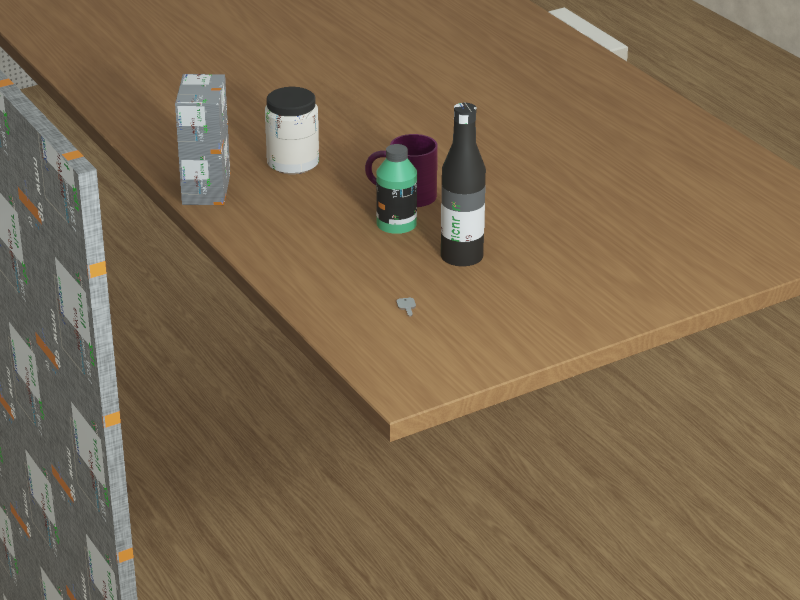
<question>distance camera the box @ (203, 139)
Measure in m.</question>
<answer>2.77</answer>
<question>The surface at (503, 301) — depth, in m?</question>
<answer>2.61</answer>
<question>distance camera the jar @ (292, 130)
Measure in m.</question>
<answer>2.86</answer>
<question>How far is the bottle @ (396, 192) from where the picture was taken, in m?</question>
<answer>2.72</answer>
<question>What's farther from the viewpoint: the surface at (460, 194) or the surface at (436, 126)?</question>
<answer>surface at (436, 126)</answer>
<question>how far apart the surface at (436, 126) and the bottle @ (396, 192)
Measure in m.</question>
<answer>0.34</answer>
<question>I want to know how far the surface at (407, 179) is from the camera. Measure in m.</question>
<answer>2.72</answer>
